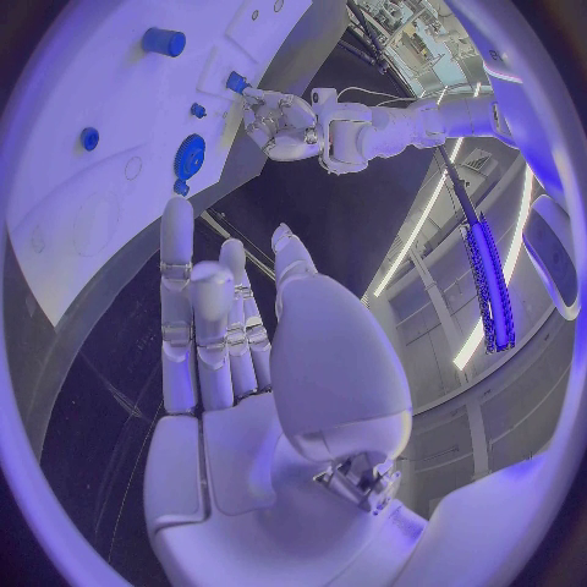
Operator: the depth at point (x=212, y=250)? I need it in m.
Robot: 0.762 m
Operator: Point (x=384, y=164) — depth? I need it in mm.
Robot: 926 mm
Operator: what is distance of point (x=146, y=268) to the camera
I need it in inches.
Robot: 23.8 in
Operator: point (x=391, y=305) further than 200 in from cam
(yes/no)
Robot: No
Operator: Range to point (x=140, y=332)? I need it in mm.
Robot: 518 mm
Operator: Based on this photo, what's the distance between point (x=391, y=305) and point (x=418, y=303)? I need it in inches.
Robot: 21.7 in
